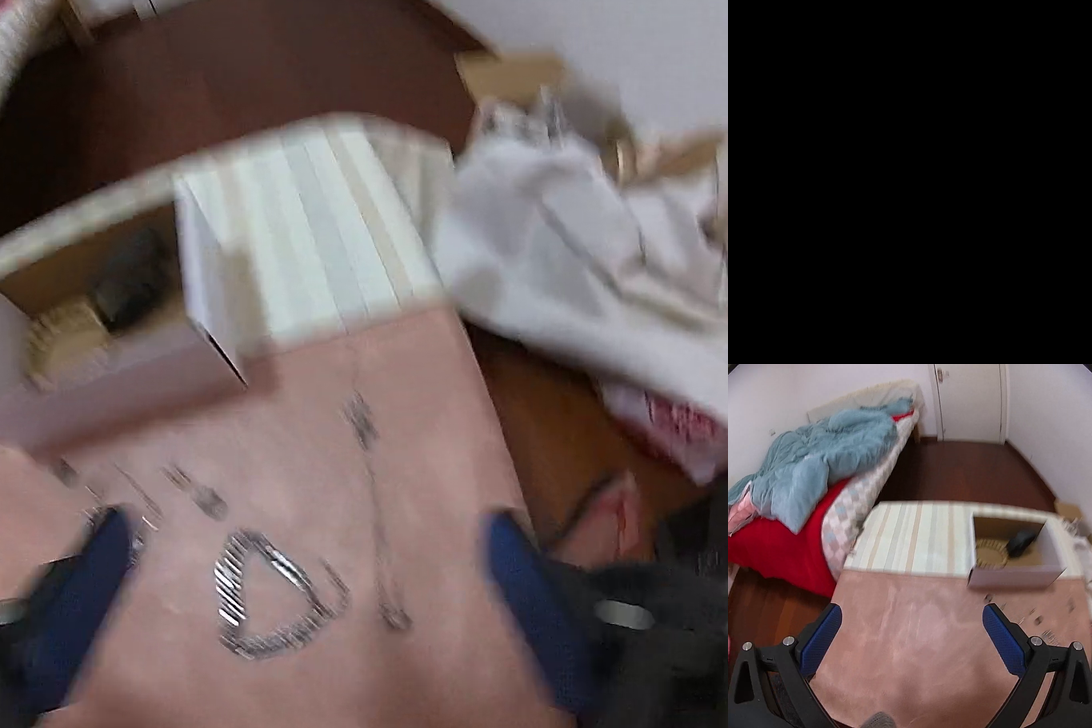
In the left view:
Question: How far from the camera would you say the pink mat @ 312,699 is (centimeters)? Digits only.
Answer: 21.7

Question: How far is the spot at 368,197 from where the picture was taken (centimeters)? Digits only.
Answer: 36.1

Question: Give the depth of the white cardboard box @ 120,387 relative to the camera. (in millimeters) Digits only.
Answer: 258

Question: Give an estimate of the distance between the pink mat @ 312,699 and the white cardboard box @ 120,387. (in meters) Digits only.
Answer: 0.205

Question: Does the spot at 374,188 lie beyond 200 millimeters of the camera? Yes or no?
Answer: Yes.

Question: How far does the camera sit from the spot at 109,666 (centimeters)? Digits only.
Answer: 22.7

